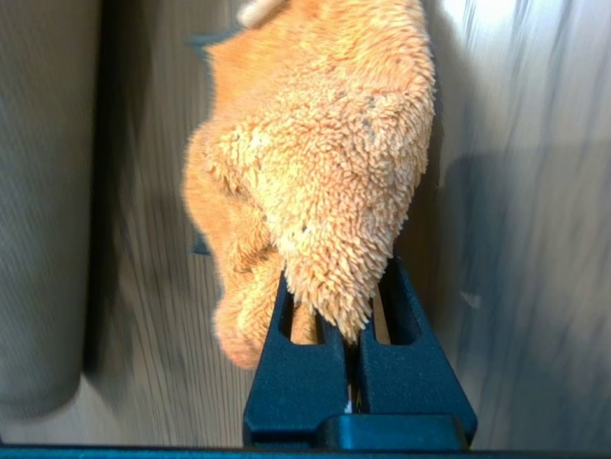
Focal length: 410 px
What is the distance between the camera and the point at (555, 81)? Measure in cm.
12.1 cm from the camera.

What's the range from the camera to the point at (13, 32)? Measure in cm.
Depth: 16.7 cm.

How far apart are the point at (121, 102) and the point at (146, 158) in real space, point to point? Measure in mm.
I'd say 32 mm.

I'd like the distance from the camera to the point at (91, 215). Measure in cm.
Looks like 27.5 cm.

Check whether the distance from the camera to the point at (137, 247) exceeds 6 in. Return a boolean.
true

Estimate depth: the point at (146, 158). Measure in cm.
Somewhere near 22.2 cm.

